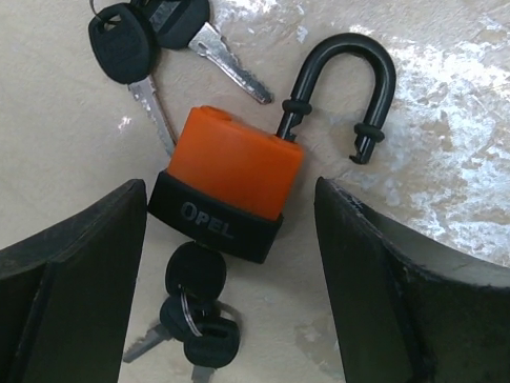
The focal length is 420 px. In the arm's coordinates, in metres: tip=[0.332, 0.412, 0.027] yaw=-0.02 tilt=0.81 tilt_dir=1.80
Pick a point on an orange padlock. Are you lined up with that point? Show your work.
Orange padlock: pixel (222, 189)
Going straight down, the gripper lands at: (230, 188)
Error right in the image ≈ 0.001 m
Error up in the image ≈ 0.002 m
Image right, in the arm's axes = (cos(yaw), sin(yaw)) = (cos(-0.02), sin(-0.02)) = (1.000, -0.020)
Image up, in the arm's axes = (-sin(yaw), cos(yaw)) = (0.020, 1.000)
Move = error right × image right + error up × image up = 0.001 × (1.000, -0.020) + 0.002 × (0.020, 1.000) = (0.001, 0.002) m
Target = tip + move = (0.332, 0.412) + (0.001, 0.002) = (0.333, 0.414) m
Distance to move = √(0.001² + 0.002²) = 0.002 m
Lined up (within 0.02 m)? 0.002 < 0.02, so yes
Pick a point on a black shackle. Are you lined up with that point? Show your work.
Black shackle: pixel (360, 45)
Going straight down, the gripper lands at: (230, 188)
Error right in the image ≈ 0.044 m
Error up in the image ≈ 0.050 m
Image right, in the arm's axes = (cos(yaw), sin(yaw)) = (cos(-0.02), sin(-0.02)) = (1.000, -0.020)
Image up, in the arm's axes = (-sin(yaw), cos(yaw)) = (0.020, 1.000)
Move = error right × image right + error up × image up = 0.044 × (1.000, -0.020) + 0.050 × (0.020, 1.000) = (0.045, 0.049) m
Target = tip + move = (0.332, 0.412) + (0.045, 0.049) = (0.377, 0.461) m
Distance to move = √(0.045² + 0.049²) = 0.067 m
Lined up (within 0.02 m)? 0.067 ≥ 0.02, so no
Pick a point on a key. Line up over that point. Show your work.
Key: pixel (178, 17)
Going straight down, the gripper lands at: (230, 188)
Error right in the image ≈ -0.019 m
Error up in the image ≈ 0.062 m
Image right, in the arm's axes = (cos(yaw), sin(yaw)) = (cos(-0.02), sin(-0.02)) = (1.000, -0.020)
Image up, in the arm's axes = (-sin(yaw), cos(yaw)) = (0.020, 1.000)
Move = error right × image right + error up × image up = -0.019 × (1.000, -0.020) + 0.062 × (0.020, 1.000) = (-0.018, 0.062) m
Target = tip + move = (0.332, 0.412) + (-0.018, 0.062) = (0.314, 0.474) m
Distance to move = √((-0.018)² + 0.062²) = 0.065 m
Already lined up (within 0.02 m)? 0.065 ≥ 0.02, so no
